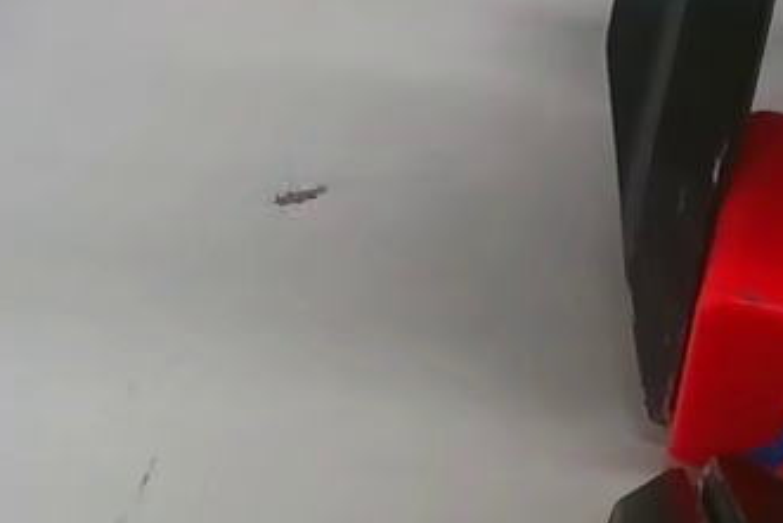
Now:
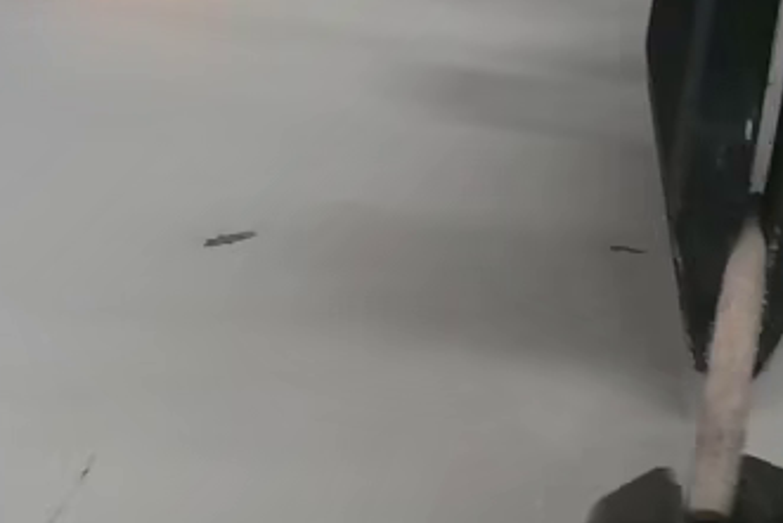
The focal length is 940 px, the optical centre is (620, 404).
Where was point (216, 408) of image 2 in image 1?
[280, 408]
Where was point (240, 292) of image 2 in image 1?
[306, 265]
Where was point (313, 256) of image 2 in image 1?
[387, 222]
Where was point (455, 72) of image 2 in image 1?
out of view
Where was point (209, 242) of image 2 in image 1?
[276, 200]
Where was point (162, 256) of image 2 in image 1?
[221, 220]
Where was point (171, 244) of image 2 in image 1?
[231, 205]
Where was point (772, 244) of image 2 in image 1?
moved
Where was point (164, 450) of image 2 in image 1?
[223, 458]
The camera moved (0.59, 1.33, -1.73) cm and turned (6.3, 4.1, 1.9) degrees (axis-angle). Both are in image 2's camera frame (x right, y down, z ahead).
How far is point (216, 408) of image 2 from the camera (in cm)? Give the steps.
Same point in image 1: (280, 408)
Lens distortion: small
With the camera's turn undone = (280, 408) rotated by (-6.3, -4.1, -1.9) degrees = (201, 526)
Parallax in y = 526 − 408 = 118 px
Pixels from centre = 526 − 404 = 122 px
Depth = (focal length × move down − pixels from centre × move ahead) / parallax = (940 × 1.33 − 122 × (-1.73)) / 118 = (1250.2 − (-211.06)) / 118 = 1461.26 / 118 = 12.4 cm
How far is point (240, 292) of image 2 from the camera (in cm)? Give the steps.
Same point in image 1: (306, 265)
Lens distortion: small
With the camera's turn undone = (306, 265) rotated by (-6.3, -4.1, -1.9) degrees = (230, 379)
Parallax in y = 379 − 292 = 87 px
Pixels from centre = 379 − 404 = -25 px
Depth = (focal length × move down − pixels from centre × move ahead) / parallax = (940 × 1.33 − (-25) × (-1.73)) / 87 = (1250.2 − 43.25) / 87 = 1206.95 / 87 = 13.9 cm
